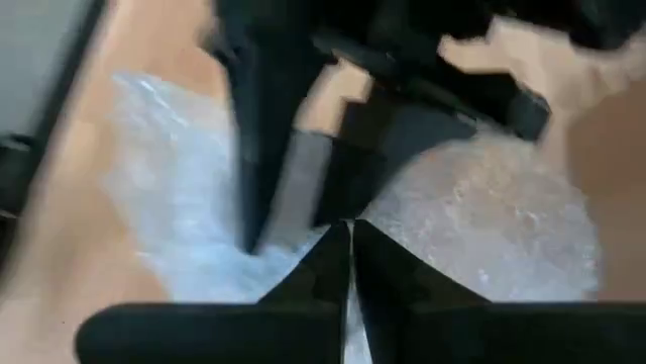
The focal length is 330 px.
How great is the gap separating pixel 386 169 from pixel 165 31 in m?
0.250

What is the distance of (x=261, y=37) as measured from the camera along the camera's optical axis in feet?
0.333

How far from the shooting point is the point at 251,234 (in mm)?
141

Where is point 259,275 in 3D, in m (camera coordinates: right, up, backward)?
(-0.044, -0.064, -0.229)

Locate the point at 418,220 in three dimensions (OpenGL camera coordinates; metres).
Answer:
(0.074, -0.029, -0.256)

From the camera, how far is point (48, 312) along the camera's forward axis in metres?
0.195

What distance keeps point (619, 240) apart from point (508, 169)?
11.2 centimetres

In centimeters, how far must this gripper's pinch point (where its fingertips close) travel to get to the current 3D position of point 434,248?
16.3

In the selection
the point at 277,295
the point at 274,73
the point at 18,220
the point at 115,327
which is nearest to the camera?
the point at 115,327

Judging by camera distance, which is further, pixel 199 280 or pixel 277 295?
pixel 199 280

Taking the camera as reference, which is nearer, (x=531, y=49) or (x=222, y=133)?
(x=222, y=133)

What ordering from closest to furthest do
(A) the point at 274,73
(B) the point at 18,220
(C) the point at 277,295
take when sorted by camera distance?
1. (C) the point at 277,295
2. (A) the point at 274,73
3. (B) the point at 18,220

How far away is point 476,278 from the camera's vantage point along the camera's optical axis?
9.92 inches

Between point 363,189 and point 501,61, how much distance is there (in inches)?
12.31

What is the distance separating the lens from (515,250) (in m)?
0.266

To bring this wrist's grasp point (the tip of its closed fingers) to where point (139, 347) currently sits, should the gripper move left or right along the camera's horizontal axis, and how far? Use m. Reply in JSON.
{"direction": "left", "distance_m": 0.030}

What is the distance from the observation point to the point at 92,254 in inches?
8.30

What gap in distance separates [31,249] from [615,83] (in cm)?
58.2

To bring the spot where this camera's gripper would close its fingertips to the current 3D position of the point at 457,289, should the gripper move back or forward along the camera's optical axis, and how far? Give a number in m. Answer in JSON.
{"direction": "back", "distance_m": 0.045}

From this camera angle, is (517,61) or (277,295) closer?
(277,295)

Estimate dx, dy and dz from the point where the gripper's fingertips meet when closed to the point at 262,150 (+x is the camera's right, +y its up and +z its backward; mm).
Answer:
(-33, 31, -15)

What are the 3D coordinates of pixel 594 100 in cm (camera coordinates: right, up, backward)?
(30.6, 9.4, -36.7)

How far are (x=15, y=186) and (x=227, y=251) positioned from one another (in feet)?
0.460

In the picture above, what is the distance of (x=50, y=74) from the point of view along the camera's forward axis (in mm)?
250

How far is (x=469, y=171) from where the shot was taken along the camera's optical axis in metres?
0.286

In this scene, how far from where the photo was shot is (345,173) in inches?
5.85

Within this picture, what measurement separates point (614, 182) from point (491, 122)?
0.261 m
